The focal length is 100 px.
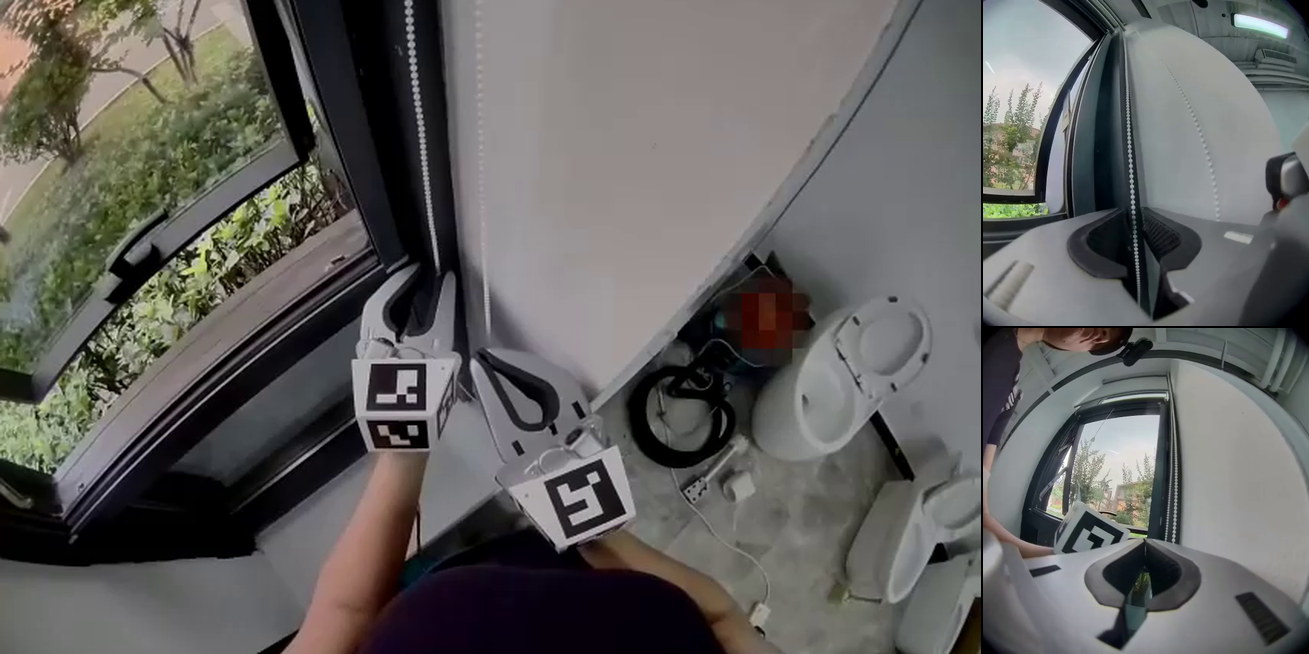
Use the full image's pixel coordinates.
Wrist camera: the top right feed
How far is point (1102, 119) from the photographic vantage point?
13.0cm

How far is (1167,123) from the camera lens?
144mm

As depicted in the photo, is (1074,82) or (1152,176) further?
(1074,82)

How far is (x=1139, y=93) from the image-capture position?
163mm

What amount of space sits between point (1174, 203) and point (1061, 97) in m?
0.40

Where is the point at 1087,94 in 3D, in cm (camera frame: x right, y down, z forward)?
(-9.2, -11.1, 11.7)

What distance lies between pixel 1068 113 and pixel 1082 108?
0.334 feet

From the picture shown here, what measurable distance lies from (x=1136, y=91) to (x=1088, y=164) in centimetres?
16.4

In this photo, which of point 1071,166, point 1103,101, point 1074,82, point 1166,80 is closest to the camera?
point 1071,166

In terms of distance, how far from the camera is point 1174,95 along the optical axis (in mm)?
152

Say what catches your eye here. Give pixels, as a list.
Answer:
- chain [1131,159]

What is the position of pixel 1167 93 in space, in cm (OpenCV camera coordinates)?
(4.3, -13.1, 15.7)

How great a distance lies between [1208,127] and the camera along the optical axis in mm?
122

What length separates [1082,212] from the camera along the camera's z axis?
0.335 feet

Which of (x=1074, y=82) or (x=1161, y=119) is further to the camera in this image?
(x=1074, y=82)

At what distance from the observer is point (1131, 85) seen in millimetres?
173

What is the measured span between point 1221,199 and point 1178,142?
0.313 feet

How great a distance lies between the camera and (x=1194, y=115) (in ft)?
0.44
